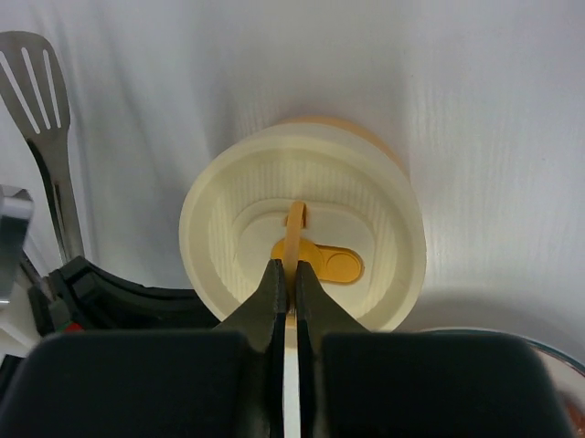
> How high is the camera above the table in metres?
0.205 m
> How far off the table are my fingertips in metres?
0.081 m
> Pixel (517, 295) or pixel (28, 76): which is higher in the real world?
pixel (28, 76)
